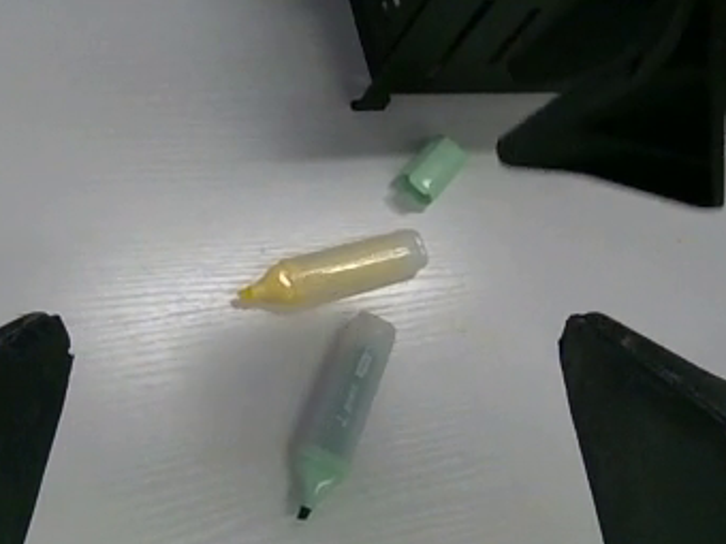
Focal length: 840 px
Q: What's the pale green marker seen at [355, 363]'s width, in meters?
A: ~0.027 meters
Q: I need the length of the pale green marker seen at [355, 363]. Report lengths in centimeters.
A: ~10.1 centimeters
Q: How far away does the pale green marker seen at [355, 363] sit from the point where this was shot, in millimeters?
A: ~398 millimeters
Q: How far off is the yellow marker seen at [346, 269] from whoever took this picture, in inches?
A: ~16.4 inches
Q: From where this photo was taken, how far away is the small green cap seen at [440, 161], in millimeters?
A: ~456 millimeters
